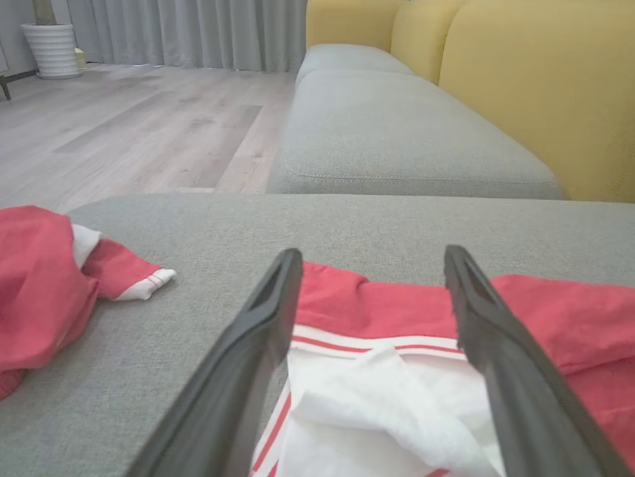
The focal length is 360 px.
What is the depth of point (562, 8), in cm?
80.4
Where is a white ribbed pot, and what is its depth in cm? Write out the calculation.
Location: (51, 38)
Edges: (33, 53), (75, 45)
Size in the image = √((75 - 33)² + (53 - 45)²) = 43 px
Actual size ≈ 28.8 cm
Depth = focal length · actual size / size in the image = 360 · 28.8 / 43 = 241.1 cm
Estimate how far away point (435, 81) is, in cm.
163.0
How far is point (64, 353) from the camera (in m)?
0.228
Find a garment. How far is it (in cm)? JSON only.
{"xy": [8, 271], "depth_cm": 20.9}
